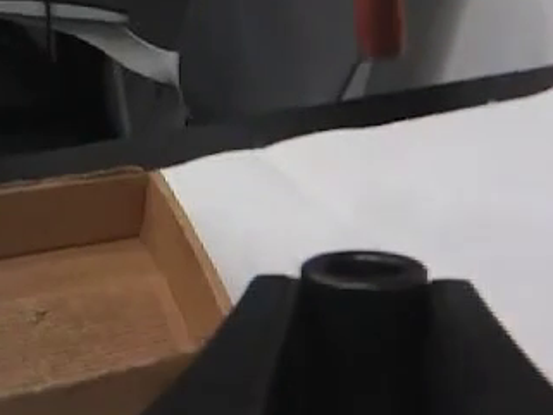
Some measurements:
<question>Okay, the black sleeve at (362, 395) versus the spot at (55, 395): which one's closer to the camera?
A) the black sleeve at (362, 395)
B) the spot at (55, 395)</question>
<answer>A)</answer>
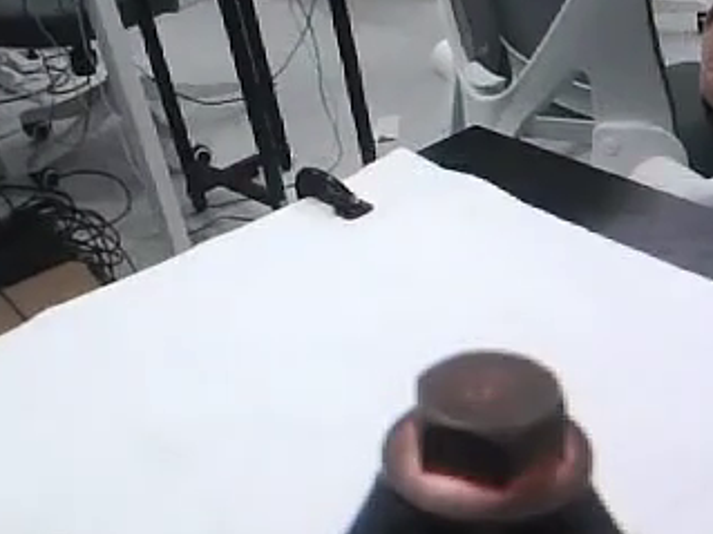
<question>Okay, the spot at (457, 278) versus the bolt at (490, 434): which one's closer to the camera?
A) the bolt at (490, 434)
B) the spot at (457, 278)</question>
<answer>A)</answer>
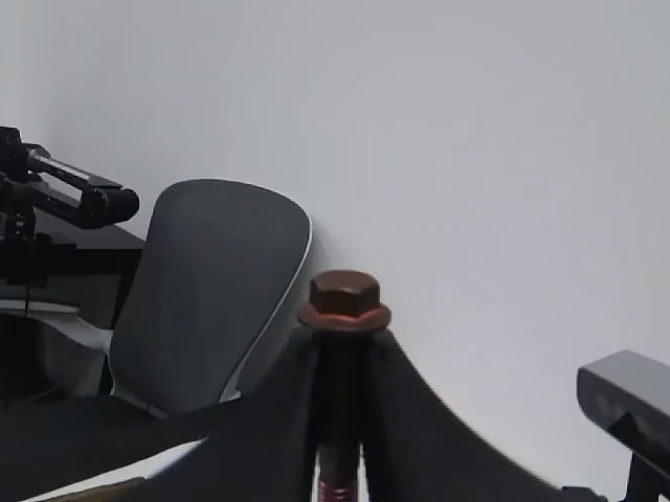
<question>Okay, the spot at (371, 37) versus the reddish hex-flange bolt at (343, 314): which one's closer to the camera?
A) the spot at (371, 37)
B) the reddish hex-flange bolt at (343, 314)</question>
<answer>B)</answer>
